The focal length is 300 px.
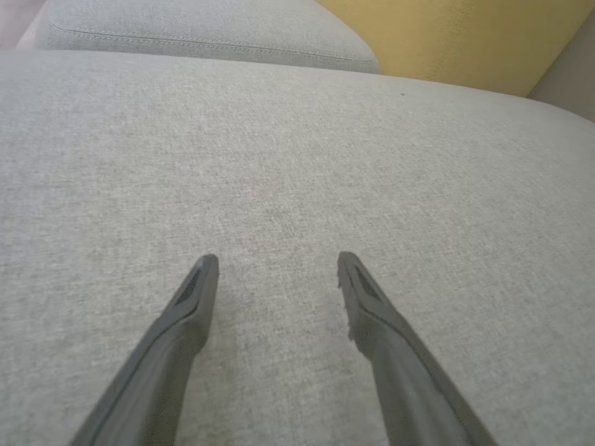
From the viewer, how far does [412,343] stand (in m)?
0.07

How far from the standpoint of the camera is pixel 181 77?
0.716ft

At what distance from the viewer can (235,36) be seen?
44.0 cm

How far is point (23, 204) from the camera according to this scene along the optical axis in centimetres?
10.8

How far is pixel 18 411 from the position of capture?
0.225 ft

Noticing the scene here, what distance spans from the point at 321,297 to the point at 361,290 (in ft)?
0.11

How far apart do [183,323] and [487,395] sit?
0.358 ft

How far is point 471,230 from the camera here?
0.17 m

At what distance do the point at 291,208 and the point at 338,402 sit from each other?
81 millimetres

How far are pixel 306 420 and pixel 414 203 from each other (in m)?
0.12

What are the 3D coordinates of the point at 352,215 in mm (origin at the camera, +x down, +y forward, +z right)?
(-4, 149, 27)

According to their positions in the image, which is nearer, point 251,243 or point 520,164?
point 251,243

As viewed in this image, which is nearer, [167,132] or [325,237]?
[325,237]

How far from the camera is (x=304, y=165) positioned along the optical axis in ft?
0.55

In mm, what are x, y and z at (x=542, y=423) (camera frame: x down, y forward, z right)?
(72, 107, 89)

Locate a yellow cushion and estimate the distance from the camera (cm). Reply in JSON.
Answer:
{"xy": [457, 37], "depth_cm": 51.5}

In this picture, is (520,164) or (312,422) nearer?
(312,422)

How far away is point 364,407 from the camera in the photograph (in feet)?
0.31
